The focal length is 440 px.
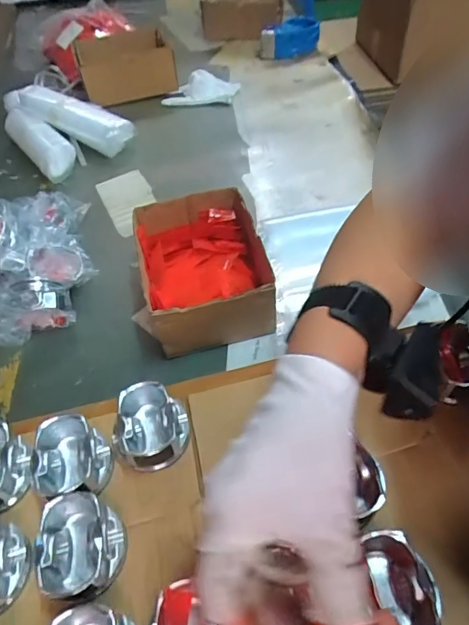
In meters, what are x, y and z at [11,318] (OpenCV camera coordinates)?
(-0.282, 0.008, 0.554)

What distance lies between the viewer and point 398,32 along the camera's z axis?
120.6cm

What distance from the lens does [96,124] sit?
33.17 inches

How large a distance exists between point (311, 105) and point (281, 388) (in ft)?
2.643

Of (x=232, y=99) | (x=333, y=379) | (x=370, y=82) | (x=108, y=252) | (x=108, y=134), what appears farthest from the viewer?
(x=370, y=82)

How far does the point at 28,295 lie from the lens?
1.825 feet

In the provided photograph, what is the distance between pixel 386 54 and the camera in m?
1.221

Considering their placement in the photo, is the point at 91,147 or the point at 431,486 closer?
the point at 431,486

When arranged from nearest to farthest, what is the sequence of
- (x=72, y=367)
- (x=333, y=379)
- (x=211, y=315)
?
(x=333, y=379), (x=211, y=315), (x=72, y=367)

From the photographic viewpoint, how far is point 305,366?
247mm

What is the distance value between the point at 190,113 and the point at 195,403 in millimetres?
709

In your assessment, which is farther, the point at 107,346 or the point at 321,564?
the point at 107,346

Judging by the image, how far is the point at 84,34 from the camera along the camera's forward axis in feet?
3.656

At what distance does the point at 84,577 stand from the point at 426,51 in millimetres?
1429

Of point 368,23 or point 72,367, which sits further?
point 368,23

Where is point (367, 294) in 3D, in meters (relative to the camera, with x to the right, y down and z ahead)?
(0.085, -0.012, 0.281)

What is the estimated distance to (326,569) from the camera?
8.23 inches

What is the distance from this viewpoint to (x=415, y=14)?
1.098 m

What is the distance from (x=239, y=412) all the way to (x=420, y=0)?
3.886 feet

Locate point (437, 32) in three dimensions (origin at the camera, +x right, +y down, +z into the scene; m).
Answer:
(0.546, -0.752, 1.175)

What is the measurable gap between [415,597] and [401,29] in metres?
1.372

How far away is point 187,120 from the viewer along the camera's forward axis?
920 millimetres

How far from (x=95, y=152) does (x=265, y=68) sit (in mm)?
467
